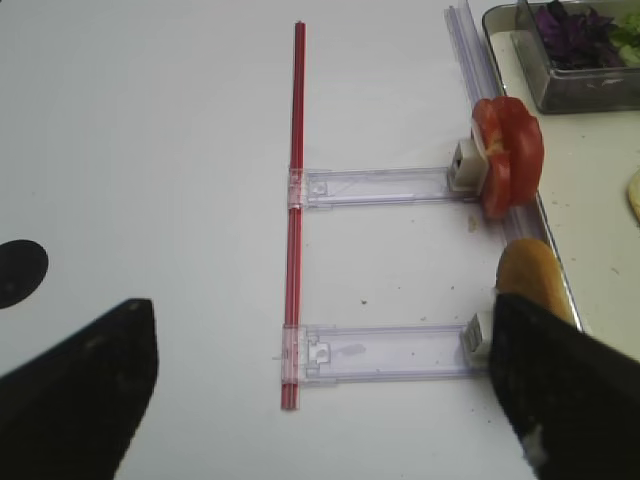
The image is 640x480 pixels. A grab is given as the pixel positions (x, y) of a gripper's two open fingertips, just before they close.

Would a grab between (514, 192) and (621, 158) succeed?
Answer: No

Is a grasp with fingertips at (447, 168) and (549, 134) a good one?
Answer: Yes

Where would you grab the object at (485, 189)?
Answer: [[446, 155], [549, 145]]

